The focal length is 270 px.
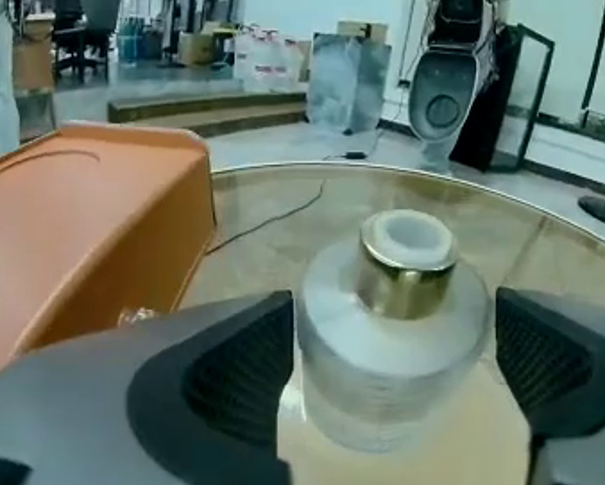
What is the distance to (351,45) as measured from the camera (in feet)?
5.509

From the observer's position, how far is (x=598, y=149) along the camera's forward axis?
114.3 cm

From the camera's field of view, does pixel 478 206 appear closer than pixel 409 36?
Yes

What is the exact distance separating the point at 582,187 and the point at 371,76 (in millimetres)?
2027

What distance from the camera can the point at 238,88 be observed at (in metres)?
2.346

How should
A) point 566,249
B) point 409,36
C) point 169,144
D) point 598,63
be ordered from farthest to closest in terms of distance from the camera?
point 409,36, point 598,63, point 566,249, point 169,144

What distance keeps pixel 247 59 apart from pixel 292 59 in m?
0.460

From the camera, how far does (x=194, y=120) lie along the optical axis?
5.893 feet

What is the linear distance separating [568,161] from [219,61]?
4224 millimetres

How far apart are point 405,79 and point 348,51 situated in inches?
30.21

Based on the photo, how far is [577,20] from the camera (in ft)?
2.790

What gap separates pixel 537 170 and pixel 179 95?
2944 mm

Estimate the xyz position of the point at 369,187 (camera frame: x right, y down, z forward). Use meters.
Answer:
(0.087, -0.072, 0.350)

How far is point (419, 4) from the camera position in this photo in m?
1.677

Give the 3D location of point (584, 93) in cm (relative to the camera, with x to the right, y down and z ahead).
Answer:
(212.7, -102.3, 110.8)

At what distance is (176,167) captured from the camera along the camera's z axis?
17.2 centimetres

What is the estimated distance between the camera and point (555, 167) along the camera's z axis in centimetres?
144.2

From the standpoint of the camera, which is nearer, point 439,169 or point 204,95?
point 439,169

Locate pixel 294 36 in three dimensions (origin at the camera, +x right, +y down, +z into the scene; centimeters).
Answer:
(-22.7, -213.2, 240.5)

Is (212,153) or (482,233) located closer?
(482,233)

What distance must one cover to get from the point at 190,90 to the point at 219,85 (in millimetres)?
277

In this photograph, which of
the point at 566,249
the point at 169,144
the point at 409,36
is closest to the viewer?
the point at 169,144

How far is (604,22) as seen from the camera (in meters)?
0.697
